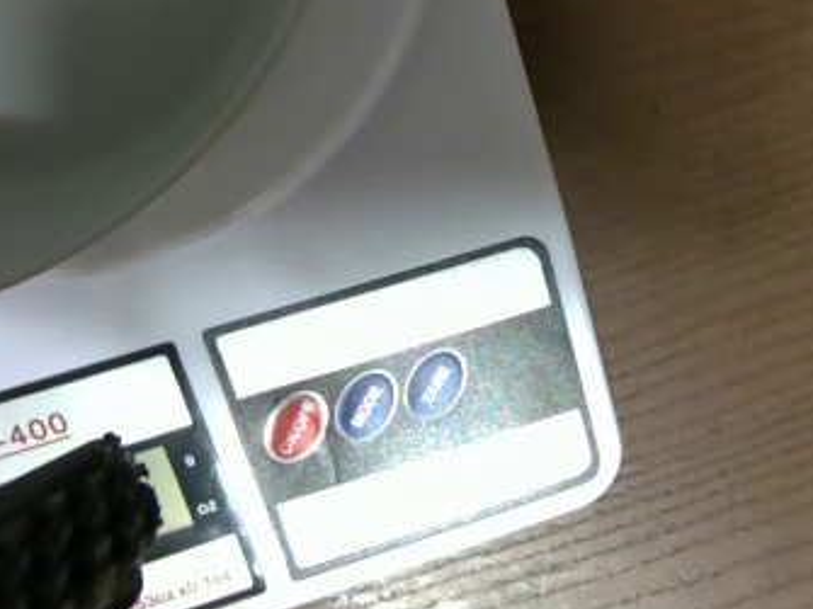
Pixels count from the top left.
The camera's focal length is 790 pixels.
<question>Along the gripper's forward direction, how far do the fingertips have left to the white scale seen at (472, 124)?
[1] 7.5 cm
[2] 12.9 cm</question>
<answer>1</answer>
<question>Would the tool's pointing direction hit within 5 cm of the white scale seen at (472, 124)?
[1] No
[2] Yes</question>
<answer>2</answer>
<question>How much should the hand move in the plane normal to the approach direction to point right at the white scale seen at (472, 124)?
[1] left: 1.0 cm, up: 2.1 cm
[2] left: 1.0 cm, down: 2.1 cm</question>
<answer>1</answer>
